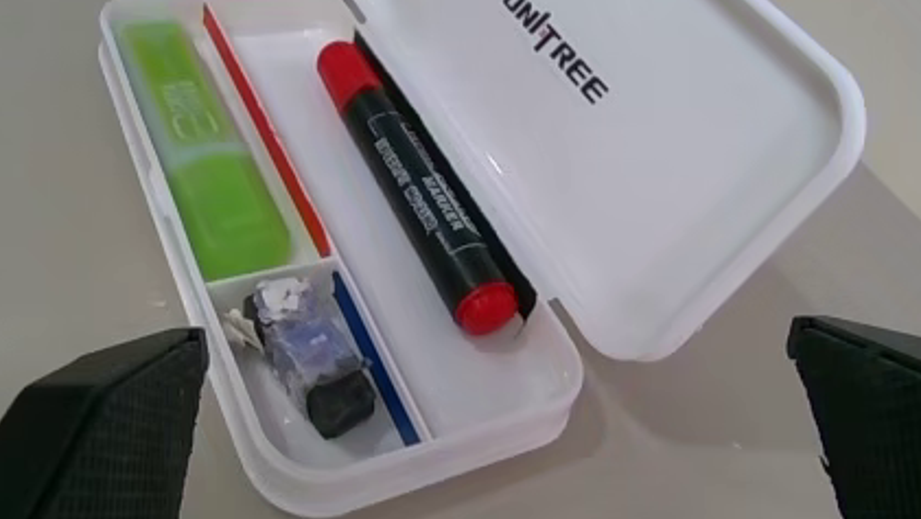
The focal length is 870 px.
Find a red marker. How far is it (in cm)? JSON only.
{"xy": [480, 298], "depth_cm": 23.3}
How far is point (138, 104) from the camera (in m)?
0.257
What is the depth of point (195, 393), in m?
0.100
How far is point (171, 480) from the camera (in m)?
0.091
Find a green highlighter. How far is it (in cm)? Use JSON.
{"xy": [232, 222], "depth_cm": 23.4}
